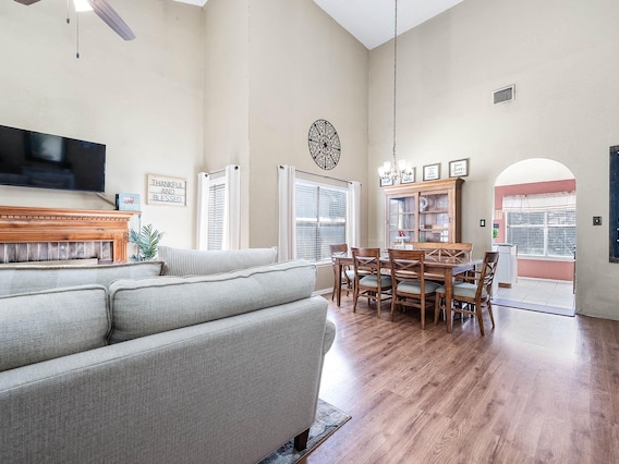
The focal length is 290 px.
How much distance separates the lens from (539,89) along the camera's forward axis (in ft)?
13.8

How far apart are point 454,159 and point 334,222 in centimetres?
229

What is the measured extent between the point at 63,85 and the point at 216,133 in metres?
1.92

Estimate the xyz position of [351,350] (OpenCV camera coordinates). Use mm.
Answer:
(377, 1077, 2672)

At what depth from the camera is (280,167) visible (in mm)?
4297

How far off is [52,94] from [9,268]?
148 inches

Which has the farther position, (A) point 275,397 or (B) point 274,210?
(B) point 274,210

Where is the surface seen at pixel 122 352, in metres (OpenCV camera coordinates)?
(-0.53, 0.34, 0.81)

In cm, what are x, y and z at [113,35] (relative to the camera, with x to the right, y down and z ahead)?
(-270, -271, 393)

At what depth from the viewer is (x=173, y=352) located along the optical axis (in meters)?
0.89

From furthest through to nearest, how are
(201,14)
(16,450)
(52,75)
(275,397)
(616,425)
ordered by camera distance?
1. (201,14)
2. (52,75)
3. (616,425)
4. (275,397)
5. (16,450)

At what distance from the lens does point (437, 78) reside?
5163 millimetres

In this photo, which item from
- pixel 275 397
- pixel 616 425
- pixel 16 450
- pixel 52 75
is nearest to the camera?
pixel 16 450

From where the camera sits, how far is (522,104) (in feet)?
14.2

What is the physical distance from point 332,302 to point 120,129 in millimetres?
3927

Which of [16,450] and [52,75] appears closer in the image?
[16,450]

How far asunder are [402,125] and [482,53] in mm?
1539

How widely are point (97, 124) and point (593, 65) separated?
6482 millimetres

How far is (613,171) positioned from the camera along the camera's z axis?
365 cm

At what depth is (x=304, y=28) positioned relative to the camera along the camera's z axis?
15.5ft

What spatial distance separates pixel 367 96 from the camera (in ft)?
20.0

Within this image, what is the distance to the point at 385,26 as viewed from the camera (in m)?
5.45

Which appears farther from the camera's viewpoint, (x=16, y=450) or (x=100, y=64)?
(x=100, y=64)
